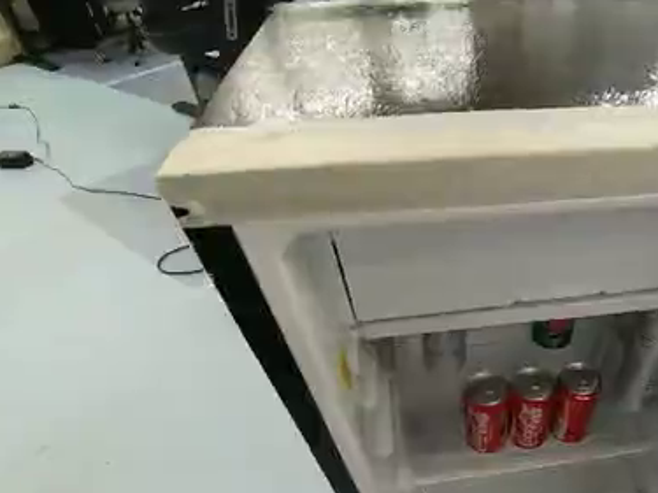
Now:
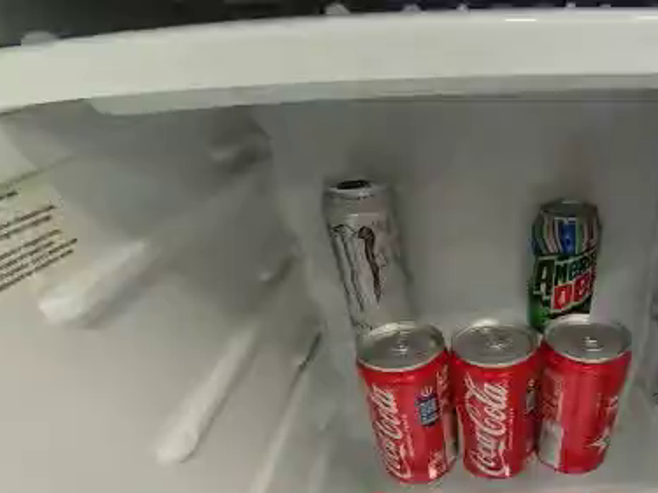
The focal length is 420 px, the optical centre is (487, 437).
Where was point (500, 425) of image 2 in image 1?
[536, 424]
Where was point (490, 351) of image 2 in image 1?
[532, 390]
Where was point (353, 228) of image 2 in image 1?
hidden
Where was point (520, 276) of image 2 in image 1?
hidden
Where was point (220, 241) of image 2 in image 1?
hidden
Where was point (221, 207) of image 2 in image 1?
hidden
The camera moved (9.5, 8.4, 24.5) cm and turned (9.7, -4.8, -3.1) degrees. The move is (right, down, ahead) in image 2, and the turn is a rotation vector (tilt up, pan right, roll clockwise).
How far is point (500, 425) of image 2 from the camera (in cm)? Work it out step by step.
Same point in image 1: (536, 424)
Lens distortion: small
With the camera's turn undone = (536, 424) rotated by (-9.7, 4.8, 3.1) degrees = (572, 500)
Shift in y = 500 − 425 = 75 px
Pixels from centre = 500 − 437 = 63 px
Depth = (focal length × move down − pixels from centre × move ahead) ÷ shift = (420 × 8.4 − 63 × 24.5) ÷ 75 = (3528 − 1543.5) ÷ 75 = 1984.5 ÷ 75 = 26.5 cm
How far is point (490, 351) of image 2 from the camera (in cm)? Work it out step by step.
Same point in image 1: (532, 390)
Lens distortion: small
With the camera's turn undone = (532, 390) rotated by (-9.7, 4.8, 3.1) degrees = (568, 465)
Shift in y = 465 − 351 = 114 px
Pixels from centre = 465 − 437 = 28 px
Depth = (focal length × move down − pixels from centre × move ahead) ÷ shift = (420 × 8.4 − 28 × 24.5) ÷ 114 = (3528 − 686) ÷ 114 = 2842 ÷ 114 = 24.9 cm
